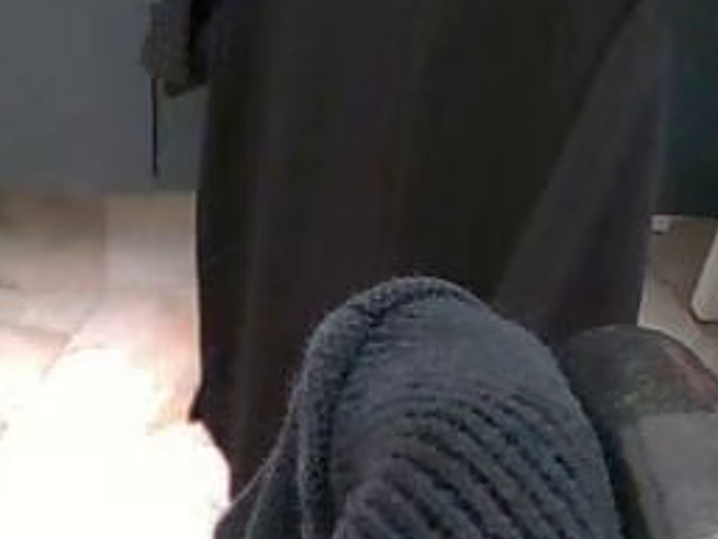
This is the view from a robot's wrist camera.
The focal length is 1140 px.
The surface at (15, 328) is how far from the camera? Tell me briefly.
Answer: Roughly 1.36 m from the viewpoint.
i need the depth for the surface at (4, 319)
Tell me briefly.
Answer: Around 1.38 m.
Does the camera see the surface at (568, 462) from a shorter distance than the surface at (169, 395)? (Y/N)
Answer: Y
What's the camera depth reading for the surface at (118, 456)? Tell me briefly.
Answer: Looks like 1.20 m.
